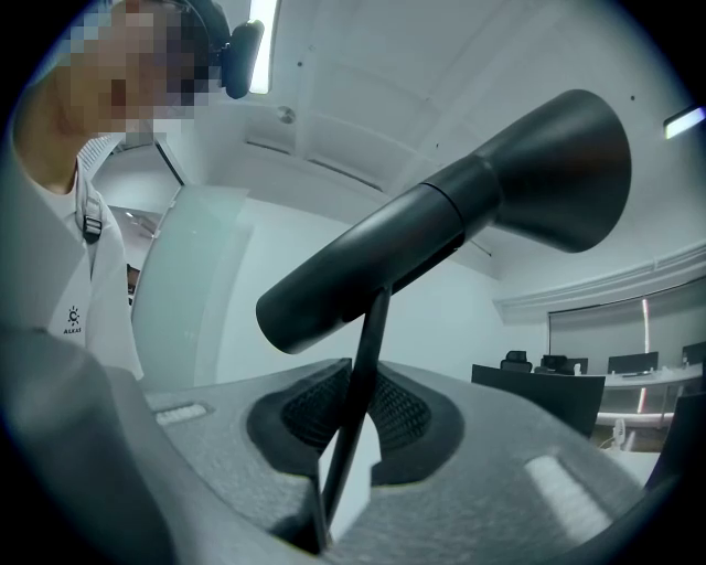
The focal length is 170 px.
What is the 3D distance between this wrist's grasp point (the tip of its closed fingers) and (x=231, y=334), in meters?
1.718

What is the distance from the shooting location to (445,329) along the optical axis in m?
2.030

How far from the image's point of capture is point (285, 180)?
195.8cm

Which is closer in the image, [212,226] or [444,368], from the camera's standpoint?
[212,226]

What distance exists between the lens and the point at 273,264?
1.583m

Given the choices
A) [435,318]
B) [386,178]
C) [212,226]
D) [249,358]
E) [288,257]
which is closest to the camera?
[212,226]

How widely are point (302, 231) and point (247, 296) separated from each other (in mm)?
906

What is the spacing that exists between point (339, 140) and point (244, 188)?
4.606ft

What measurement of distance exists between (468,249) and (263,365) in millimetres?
3582

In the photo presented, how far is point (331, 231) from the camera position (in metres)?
1.915

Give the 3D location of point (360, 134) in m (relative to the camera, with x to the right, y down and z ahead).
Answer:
(0.060, -1.863, 1.737)

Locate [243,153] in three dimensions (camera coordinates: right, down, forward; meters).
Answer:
(-1.673, -1.870, 1.851)

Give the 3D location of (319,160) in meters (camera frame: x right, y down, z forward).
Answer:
(-0.545, -1.793, 2.175)

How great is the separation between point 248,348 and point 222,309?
445 millimetres

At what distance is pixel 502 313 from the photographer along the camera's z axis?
2584mm

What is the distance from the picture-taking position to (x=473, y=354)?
82.04 inches

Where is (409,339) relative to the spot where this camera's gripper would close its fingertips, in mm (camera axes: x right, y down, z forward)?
(641, 649, 1724)

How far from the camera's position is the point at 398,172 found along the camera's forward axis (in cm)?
211.2

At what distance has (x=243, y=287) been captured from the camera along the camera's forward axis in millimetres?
1433

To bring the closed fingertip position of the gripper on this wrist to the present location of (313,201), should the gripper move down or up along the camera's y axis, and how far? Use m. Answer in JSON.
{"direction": "up", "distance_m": 1.058}

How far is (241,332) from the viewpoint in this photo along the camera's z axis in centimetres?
133.2

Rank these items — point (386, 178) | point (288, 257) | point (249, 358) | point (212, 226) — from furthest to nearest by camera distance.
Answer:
point (386, 178) > point (288, 257) > point (249, 358) > point (212, 226)

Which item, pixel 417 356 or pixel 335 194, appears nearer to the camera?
pixel 417 356

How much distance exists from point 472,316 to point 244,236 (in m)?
3.274

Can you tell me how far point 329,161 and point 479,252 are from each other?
10.609ft

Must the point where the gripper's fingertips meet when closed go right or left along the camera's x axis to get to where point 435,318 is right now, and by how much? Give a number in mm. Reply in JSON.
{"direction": "right", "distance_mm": 1046}

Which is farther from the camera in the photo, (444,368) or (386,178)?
(386,178)
